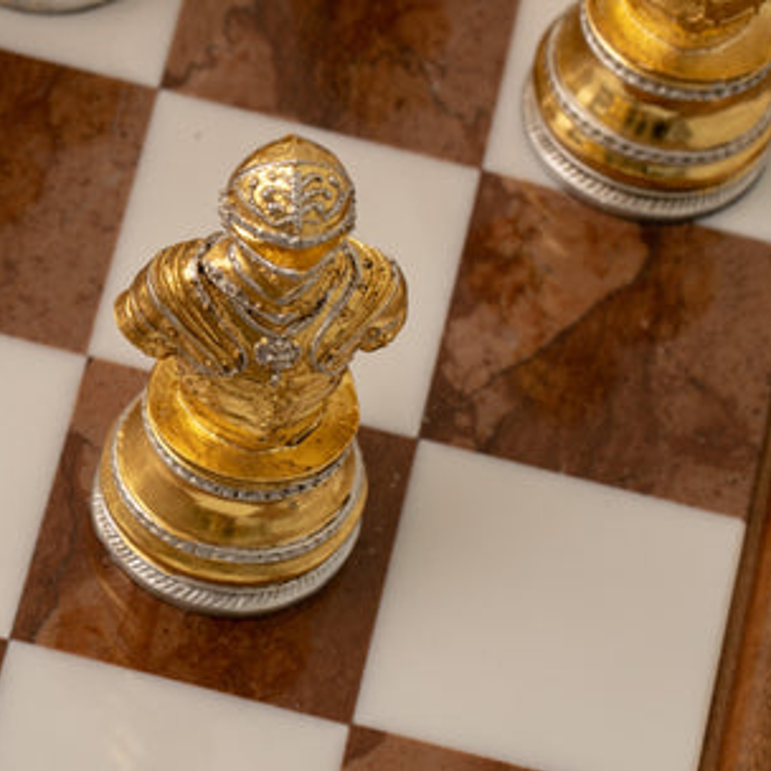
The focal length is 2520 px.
The breadth of the brown marble square at <196, 640> is about 0.048 m.
The real width of the gold crown top at <290, 196> is roughly 0.016 m.
Measured across, the chess piece at <249, 391> comes to 0.032 m.
The gold crown top at <290, 196> sits 0.295 m from the camera.
The distance separating the chess piece at <249, 391> and the silver plated base at <204, 589> is roughly 0.041 m.
